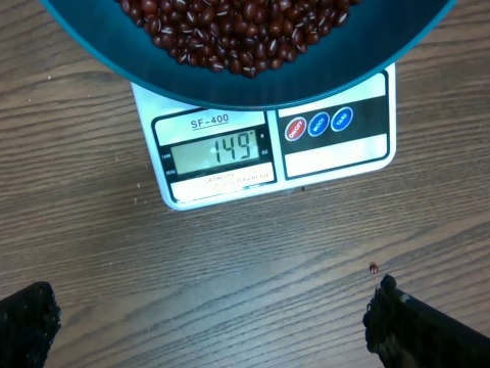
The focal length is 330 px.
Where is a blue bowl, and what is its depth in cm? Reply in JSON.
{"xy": [389, 24], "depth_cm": 13.2}
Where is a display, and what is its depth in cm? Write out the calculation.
Position in the image: (231, 148)
Edges: (173, 160), (257, 143)
Span in the image = sqrt((257 - 173)^2 + (160 - 143)^2) = 86 px
True span ≈ 5.2 cm
Distance from the camera = focal length * true span / span in the image = 330 * 5.2 / 86 = 20.0 cm
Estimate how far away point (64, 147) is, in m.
0.22
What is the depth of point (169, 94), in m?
0.12
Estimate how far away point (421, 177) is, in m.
0.23
